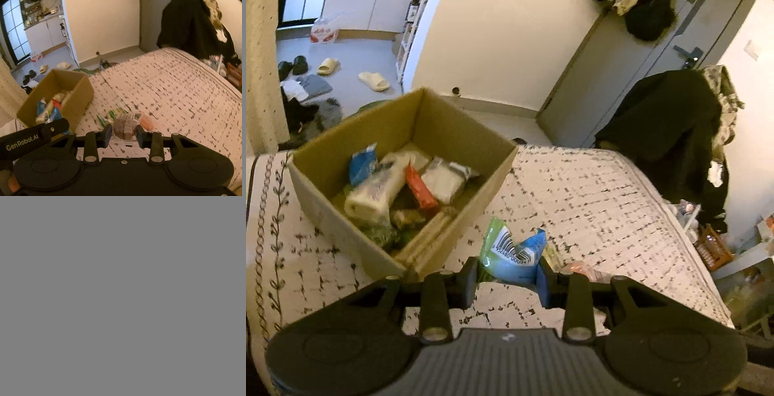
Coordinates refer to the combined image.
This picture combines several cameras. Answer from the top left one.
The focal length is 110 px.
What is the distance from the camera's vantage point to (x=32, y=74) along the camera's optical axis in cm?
124.6

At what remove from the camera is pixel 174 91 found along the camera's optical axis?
1.086 feet

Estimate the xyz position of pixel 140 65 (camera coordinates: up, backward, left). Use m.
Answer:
(0.135, -0.432, -0.063)

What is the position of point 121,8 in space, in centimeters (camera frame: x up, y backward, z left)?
(106.9, -100.9, 3.4)

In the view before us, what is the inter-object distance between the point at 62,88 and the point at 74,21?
3.143 feet

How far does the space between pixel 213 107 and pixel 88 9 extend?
1288mm

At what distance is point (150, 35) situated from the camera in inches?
48.96

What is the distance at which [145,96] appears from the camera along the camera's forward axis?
330 millimetres

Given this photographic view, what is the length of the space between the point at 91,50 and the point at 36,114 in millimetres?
1136

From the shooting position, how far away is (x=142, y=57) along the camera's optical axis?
1.520 ft

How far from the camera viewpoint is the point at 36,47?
156.4cm

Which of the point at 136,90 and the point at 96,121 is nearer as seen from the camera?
the point at 96,121

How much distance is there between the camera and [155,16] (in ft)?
3.299

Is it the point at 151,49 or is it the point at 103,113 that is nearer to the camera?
the point at 103,113

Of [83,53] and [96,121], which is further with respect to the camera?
[83,53]

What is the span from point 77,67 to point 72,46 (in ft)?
0.910

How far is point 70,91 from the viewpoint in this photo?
34.2cm
